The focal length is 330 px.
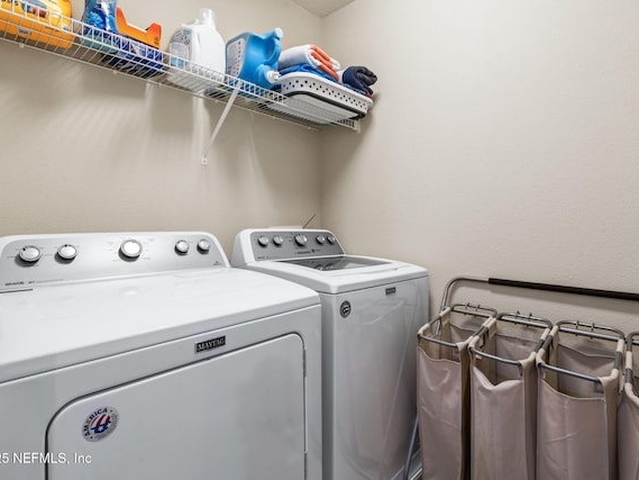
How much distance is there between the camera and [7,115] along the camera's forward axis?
1.21m

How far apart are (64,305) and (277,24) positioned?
1.90m

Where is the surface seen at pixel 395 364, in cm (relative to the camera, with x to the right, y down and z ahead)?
(34, 55, 145)

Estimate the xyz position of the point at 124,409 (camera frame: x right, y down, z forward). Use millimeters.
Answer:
(-407, 354, 706)

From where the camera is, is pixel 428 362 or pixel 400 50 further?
pixel 400 50

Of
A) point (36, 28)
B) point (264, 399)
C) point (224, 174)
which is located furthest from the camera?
point (224, 174)

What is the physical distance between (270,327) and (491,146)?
1.31 metres

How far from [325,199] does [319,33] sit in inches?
44.7

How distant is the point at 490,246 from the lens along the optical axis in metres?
1.56

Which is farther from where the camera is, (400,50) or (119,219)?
(400,50)

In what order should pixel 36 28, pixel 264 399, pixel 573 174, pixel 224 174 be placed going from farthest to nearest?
pixel 224 174 > pixel 573 174 > pixel 36 28 > pixel 264 399

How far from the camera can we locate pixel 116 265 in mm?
1225

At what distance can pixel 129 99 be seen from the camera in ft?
4.84

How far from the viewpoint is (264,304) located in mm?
945

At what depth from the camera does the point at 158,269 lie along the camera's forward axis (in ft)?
4.34

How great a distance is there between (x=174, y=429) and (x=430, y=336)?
103cm

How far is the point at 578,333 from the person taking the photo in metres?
1.20

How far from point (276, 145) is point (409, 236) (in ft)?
3.18

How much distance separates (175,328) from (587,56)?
1.73m

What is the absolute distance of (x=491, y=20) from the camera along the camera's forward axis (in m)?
1.53

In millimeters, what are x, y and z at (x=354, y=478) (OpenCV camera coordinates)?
(133, 898, 1258)

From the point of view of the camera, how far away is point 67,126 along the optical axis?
4.34ft

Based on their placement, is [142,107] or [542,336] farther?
[142,107]
